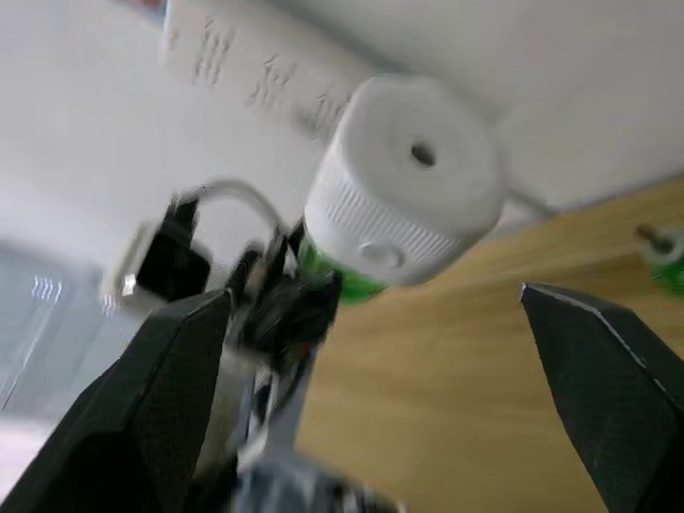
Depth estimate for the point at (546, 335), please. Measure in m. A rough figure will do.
Around 0.09 m.
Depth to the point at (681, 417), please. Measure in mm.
Estimated at 57 mm.
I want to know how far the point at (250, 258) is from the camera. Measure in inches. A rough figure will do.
It's about 9 in away.
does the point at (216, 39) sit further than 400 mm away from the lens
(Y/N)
N
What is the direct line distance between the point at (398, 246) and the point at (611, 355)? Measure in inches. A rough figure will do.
Around 2 in.
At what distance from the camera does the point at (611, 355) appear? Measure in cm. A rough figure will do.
I'd say 7 cm.
